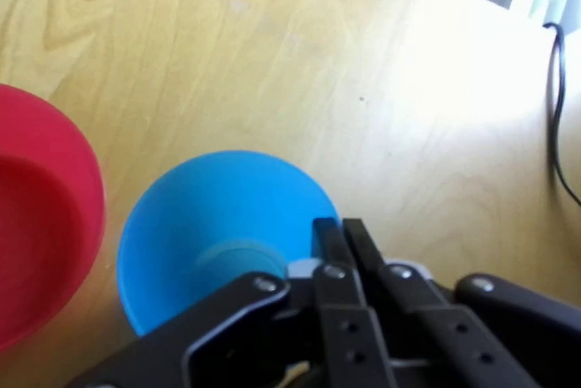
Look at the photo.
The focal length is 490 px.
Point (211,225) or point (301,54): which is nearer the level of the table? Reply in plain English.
Point (301,54) is lower.
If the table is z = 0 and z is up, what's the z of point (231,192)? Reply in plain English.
It's 3.1 inches up.
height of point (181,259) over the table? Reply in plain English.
Its height is 2.8 inches.
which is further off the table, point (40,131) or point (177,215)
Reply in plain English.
Point (177,215) is higher.
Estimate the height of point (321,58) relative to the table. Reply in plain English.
Its height is 0.0 inches.
